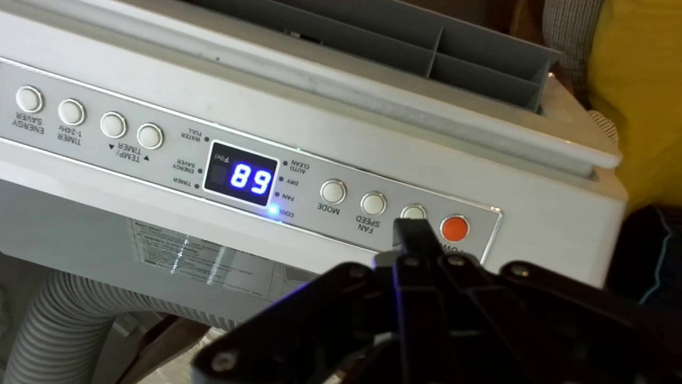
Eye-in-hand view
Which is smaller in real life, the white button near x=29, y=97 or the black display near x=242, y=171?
white button
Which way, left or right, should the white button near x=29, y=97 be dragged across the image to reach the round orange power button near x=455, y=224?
right
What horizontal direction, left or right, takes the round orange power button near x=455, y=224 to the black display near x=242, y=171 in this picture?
left
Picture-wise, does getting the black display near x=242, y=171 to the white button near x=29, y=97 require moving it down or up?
up
